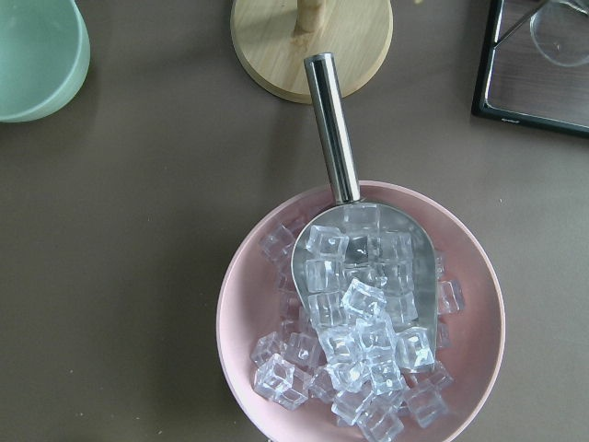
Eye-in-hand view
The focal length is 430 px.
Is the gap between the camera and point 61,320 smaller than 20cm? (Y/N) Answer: N.
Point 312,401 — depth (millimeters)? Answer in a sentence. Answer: The camera sees point 312,401 at a depth of 333mm.
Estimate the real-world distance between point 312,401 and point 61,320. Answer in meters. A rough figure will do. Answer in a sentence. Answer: Measured point to point, point 312,401 and point 61,320 are 0.24m apart.
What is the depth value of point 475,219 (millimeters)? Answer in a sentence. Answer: Point 475,219 lies at roughly 392mm from the camera.
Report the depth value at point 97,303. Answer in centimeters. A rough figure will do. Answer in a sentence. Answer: In this image, the depth of point 97,303 is roughly 39cm.
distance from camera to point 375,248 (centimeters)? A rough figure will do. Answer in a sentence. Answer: The camera sees point 375,248 at a depth of 30cm.
